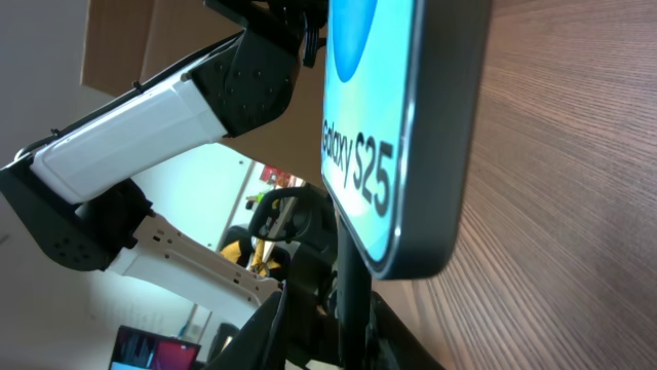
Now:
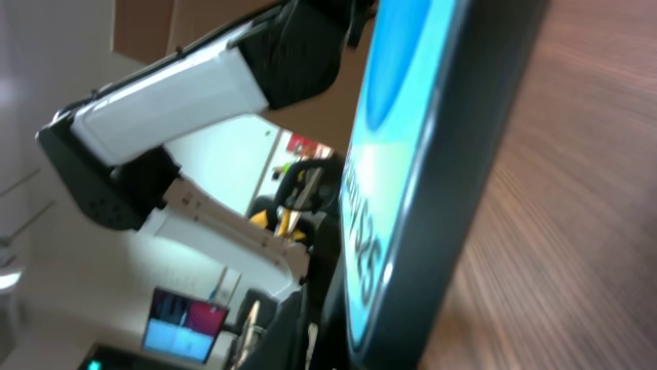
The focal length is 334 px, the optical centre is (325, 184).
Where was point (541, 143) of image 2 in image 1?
[494, 177]
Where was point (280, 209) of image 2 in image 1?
[254, 239]
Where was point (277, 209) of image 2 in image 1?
[251, 238]
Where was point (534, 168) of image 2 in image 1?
[489, 200]
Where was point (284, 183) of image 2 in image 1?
[258, 212]
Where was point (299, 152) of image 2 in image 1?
[272, 181]
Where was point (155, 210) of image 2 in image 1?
[124, 249]
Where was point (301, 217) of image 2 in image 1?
[275, 246]
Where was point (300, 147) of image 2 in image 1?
[273, 176]
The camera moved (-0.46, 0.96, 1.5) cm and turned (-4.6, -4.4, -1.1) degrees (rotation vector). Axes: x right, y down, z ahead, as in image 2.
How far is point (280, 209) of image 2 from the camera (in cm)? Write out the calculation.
Same point in image 1: (254, 239)
Lens distortion: small
With the camera's turn undone = (254, 239) rotated by (4.6, 4.4, 1.1) degrees = (280, 210)
Disparity in y = 210 - 209 = 1 px, too small to triangulate
Depth by eye ~ 225.4 cm
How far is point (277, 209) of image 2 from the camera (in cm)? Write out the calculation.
Same point in image 1: (251, 238)
Lens distortion: small
With the camera's turn undone = (251, 238) rotated by (4.6, 4.4, 1.1) degrees = (277, 209)
Disparity in x = 277 - 277 = 0 px, too small to triangulate
Depth by eye ~ 228.3 cm
